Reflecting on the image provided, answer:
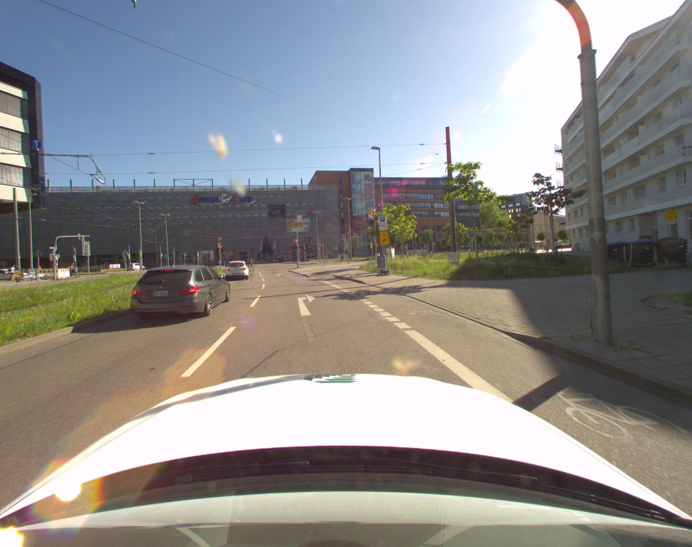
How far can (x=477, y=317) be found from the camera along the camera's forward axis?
7494 millimetres

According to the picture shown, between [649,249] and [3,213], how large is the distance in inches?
2103

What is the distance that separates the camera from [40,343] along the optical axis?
5.64m

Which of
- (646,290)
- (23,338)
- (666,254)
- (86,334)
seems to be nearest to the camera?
(23,338)

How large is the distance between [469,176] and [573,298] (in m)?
9.26

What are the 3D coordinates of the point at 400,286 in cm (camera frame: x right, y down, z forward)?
(234, 56, 1435)

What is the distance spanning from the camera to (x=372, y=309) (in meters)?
9.03

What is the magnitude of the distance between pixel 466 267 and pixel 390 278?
4029 mm

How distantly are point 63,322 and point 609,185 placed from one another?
162 ft

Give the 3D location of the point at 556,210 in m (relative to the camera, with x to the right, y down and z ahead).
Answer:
(13.44, -4.08, 21.16)

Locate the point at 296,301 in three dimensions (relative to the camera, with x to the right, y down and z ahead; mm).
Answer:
(-1730, 934, 10778)

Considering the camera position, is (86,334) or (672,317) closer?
(672,317)

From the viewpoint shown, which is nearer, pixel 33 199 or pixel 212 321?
pixel 212 321

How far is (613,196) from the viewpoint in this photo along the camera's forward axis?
3987 centimetres

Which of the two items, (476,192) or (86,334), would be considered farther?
(476,192)

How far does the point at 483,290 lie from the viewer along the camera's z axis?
11061 millimetres

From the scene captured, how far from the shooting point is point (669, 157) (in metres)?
26.5

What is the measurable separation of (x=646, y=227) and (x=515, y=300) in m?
36.6

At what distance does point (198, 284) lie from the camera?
785 centimetres

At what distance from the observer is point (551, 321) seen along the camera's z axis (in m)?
6.54

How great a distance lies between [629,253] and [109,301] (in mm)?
22864

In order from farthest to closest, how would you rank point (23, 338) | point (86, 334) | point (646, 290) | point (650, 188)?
point (650, 188), point (646, 290), point (86, 334), point (23, 338)

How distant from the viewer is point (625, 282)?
10.9 m
